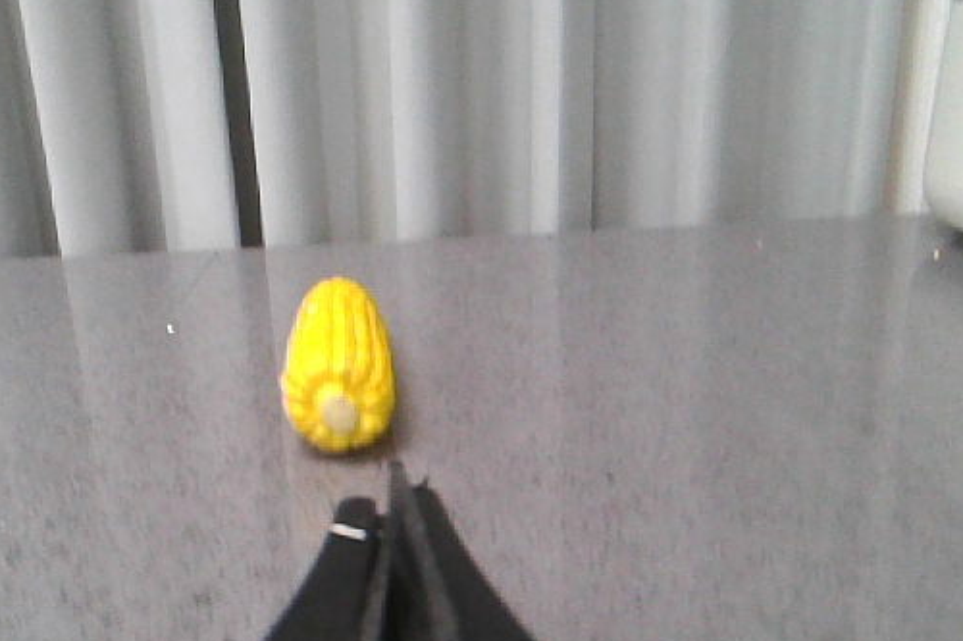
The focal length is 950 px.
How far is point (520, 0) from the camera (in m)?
0.734
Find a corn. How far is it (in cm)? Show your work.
Location: (339, 360)
Endpoints: (284, 365), (393, 365)
Span in the image = 393 - 284 = 109 px
True span ≈ 4.9 cm
Depth = focal length * true span / span in the image = 950 * 4.9 / 109 = 42.7 cm
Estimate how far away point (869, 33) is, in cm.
73.9
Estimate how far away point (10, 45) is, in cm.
77.0
